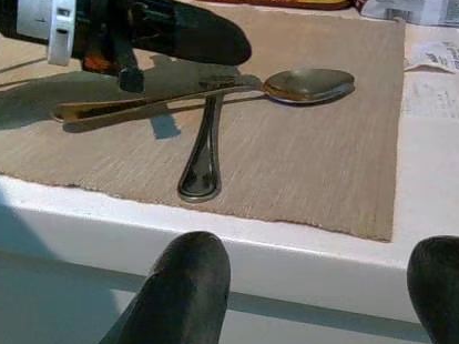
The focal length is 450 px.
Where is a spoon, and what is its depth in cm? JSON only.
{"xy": [301, 86], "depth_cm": 30.4}
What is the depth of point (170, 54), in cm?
25.8
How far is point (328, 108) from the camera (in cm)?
29.7
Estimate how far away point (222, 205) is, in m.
0.217
